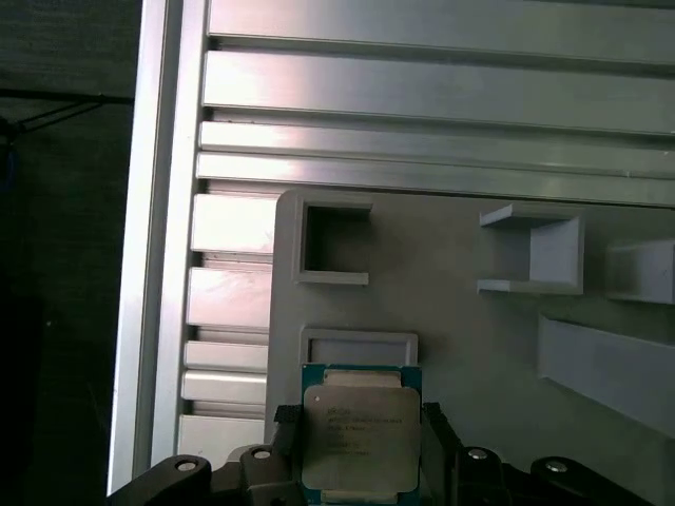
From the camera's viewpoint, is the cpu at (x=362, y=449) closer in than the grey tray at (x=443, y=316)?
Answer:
Yes
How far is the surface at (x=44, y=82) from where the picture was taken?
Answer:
The surface at (x=44, y=82) sits about 110.8cm away.
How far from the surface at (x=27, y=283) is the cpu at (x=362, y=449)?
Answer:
122.2cm or so.
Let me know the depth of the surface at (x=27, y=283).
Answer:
Around 107.0cm.
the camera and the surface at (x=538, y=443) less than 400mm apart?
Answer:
Yes
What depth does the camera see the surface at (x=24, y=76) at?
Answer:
The surface at (x=24, y=76) sits about 110.9cm away.
